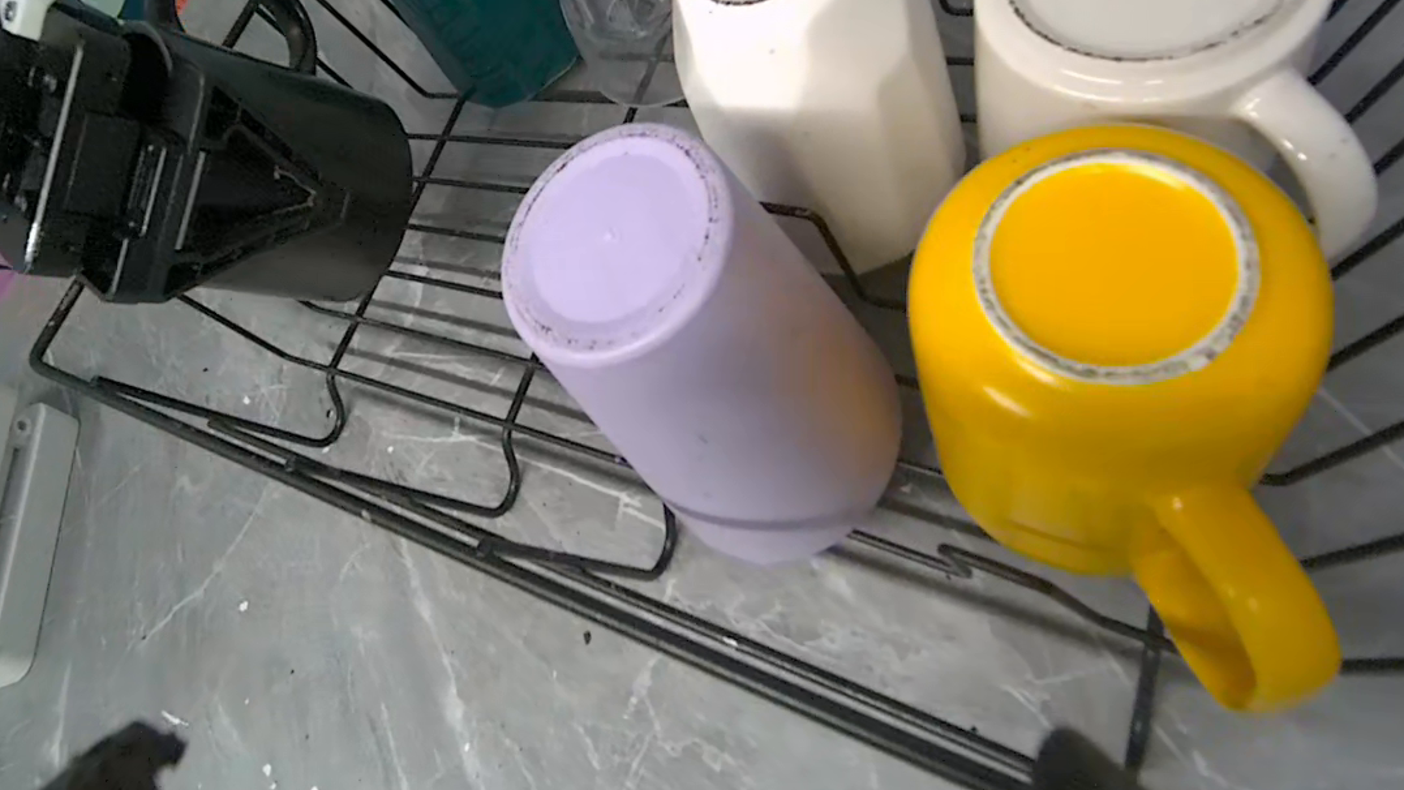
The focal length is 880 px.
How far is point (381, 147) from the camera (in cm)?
33.2
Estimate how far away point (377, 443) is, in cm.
41.1
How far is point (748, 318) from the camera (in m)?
0.199
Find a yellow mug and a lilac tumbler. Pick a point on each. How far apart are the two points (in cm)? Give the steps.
Yellow mug: at (1119, 292), depth ≈ 17.9 cm
Lilac tumbler: at (675, 314), depth ≈ 18.7 cm
Offset in the image plane ≈ 8.9 cm
Depth offset = 18.7 - 17.9 = 0.8 cm
Straight-line distance = √(offset in the image plane² + depth offset²) = √(8.9² + 0.8²) = 8.9 cm
